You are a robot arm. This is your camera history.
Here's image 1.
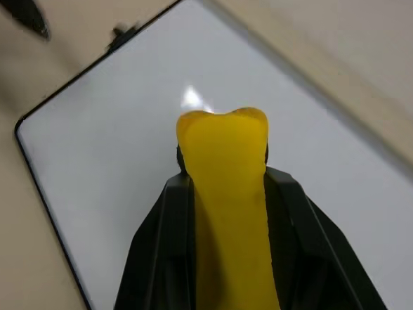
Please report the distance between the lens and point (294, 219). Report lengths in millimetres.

About 69 mm

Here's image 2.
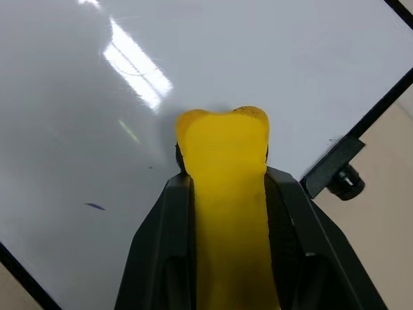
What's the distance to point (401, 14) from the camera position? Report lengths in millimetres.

About 127 mm

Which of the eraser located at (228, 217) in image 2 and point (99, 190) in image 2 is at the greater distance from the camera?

Point (99, 190) in image 2

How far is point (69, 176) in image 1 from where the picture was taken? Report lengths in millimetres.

About 201 mm

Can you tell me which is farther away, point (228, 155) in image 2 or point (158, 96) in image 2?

Point (158, 96) in image 2

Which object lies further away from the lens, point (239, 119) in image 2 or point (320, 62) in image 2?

Point (320, 62) in image 2

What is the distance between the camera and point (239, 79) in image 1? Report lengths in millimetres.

About 191 mm

